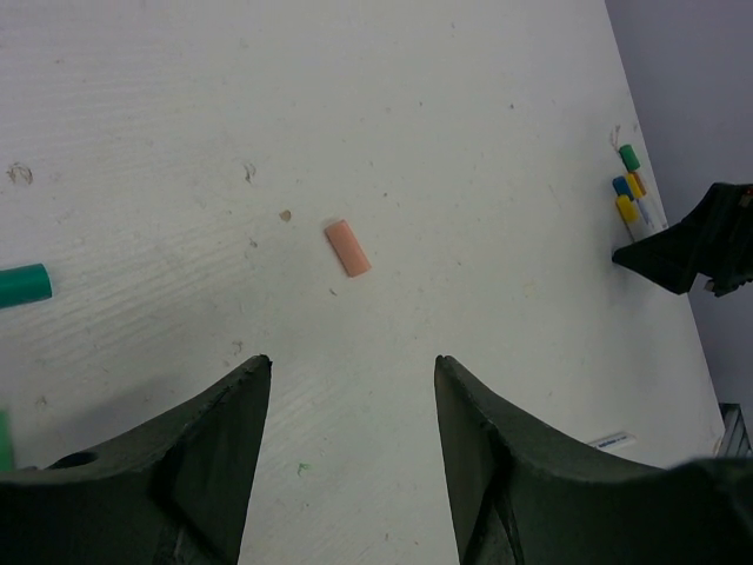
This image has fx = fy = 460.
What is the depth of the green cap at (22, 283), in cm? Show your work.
True span ≈ 1.2 cm
Opposite edges: (19, 267), (26, 302)
Span in pixels = √((26 - 19)² + (302 - 267)²) = 36 px
Distance from the camera = focal length × true span / span in pixels = 460 × 1.2 / 36 = 15.3 cm
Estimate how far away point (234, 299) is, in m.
0.211
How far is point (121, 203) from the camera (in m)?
0.186
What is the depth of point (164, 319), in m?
0.190
